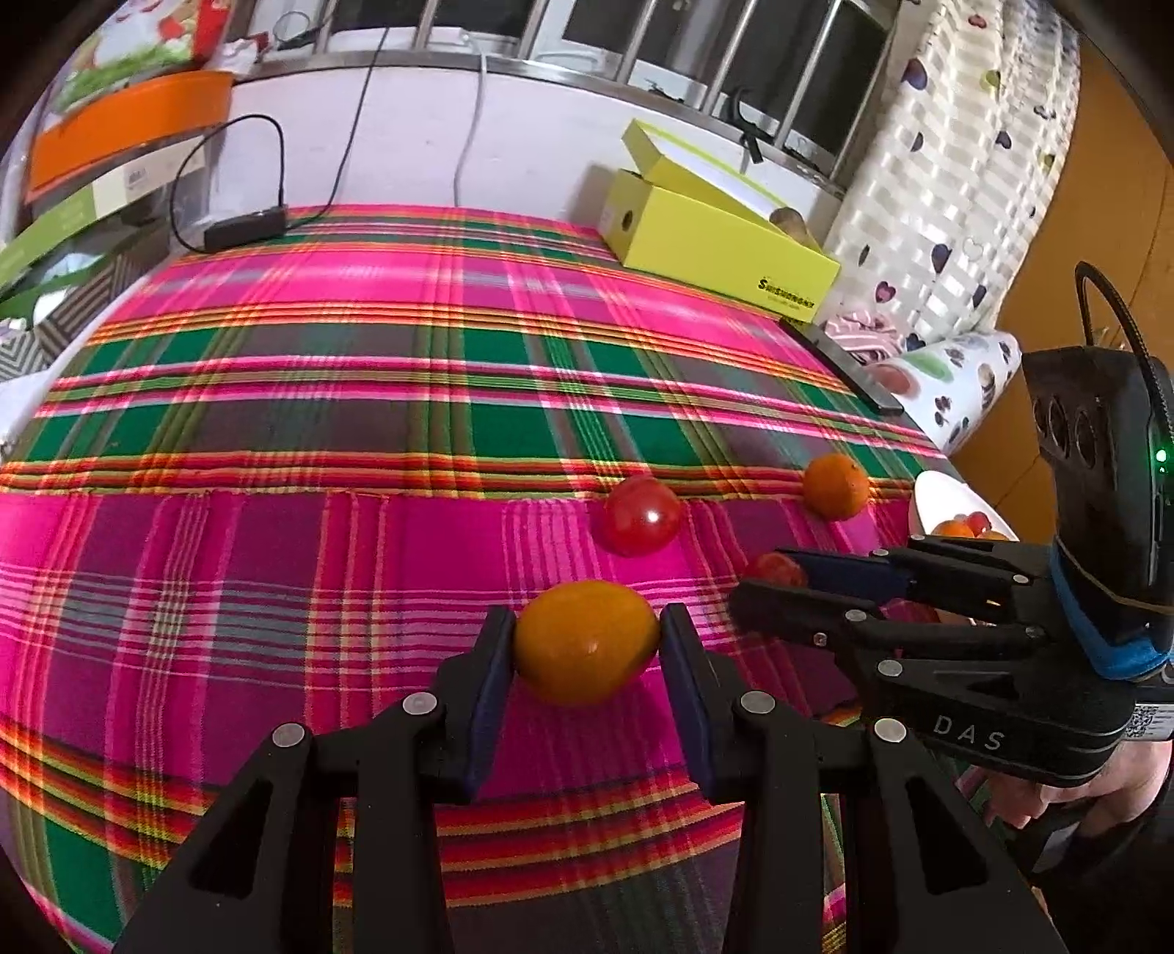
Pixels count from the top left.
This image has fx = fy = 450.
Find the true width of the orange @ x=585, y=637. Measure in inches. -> Around 1.4 inches across.
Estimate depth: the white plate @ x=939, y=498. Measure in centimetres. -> Close to 25.6 centimetres.
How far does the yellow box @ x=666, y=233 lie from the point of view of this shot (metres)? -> Roughly 0.401 metres from the viewpoint.
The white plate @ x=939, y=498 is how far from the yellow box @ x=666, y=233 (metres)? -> About 0.354 metres, straight-line.
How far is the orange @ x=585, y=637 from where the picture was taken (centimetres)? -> Maybe 10.1 centimetres.
